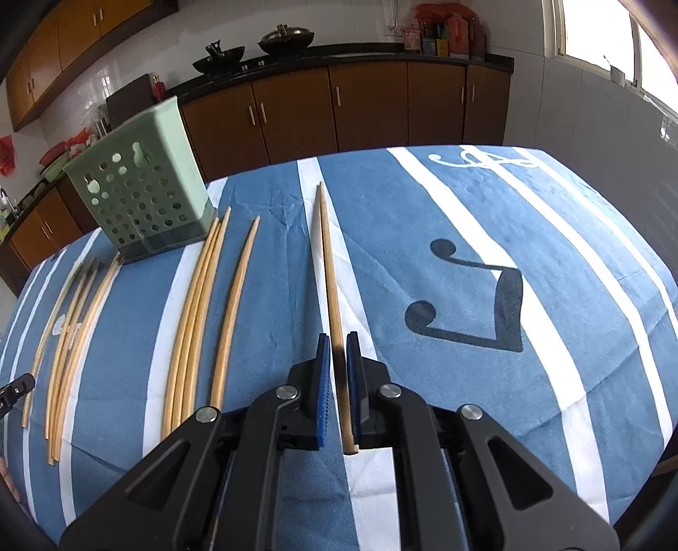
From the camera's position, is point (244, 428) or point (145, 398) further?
point (145, 398)

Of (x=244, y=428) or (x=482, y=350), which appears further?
(x=482, y=350)

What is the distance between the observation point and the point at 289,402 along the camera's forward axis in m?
0.071

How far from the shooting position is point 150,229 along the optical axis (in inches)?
8.54

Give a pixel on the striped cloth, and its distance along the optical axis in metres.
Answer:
(551, 237), 0.199 metres

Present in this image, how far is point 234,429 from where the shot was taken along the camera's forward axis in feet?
0.205

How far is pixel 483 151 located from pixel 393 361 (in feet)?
1.269

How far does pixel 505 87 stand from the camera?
1.073 m

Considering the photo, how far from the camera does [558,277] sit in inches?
6.53

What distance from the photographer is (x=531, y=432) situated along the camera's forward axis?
0.097 m

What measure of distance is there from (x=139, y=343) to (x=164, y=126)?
7.04 inches

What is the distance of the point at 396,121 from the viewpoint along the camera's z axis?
1.243 m

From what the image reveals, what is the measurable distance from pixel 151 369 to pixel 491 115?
1.896m

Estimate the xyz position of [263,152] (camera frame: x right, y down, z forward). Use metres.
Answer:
(-0.399, -0.656, 1.248)

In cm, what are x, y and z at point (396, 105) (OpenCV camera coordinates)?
(31.1, -91.4, 117.4)

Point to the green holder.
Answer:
(140, 199)

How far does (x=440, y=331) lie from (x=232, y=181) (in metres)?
0.319

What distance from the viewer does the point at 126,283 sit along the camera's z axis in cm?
21.3

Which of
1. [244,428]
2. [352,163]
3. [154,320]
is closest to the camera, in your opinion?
[244,428]
